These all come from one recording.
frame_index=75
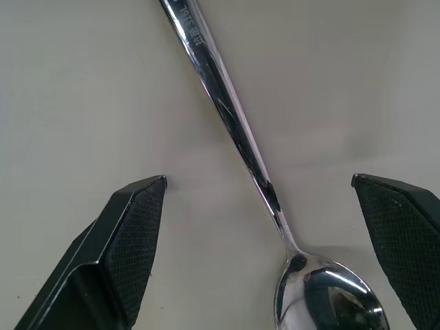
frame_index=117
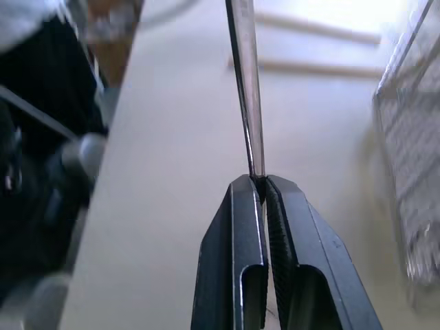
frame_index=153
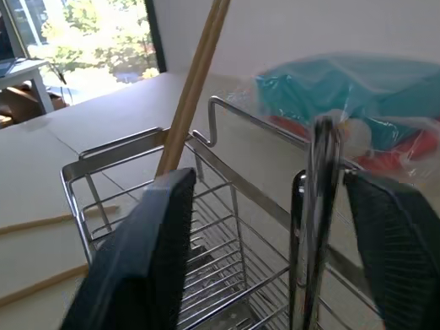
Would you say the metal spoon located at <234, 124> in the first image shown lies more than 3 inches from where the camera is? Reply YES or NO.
YES
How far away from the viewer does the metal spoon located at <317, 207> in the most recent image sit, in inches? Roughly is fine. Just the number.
3
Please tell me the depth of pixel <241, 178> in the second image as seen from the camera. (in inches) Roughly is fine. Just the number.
4
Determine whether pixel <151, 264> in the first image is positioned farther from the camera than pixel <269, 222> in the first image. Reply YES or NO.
NO
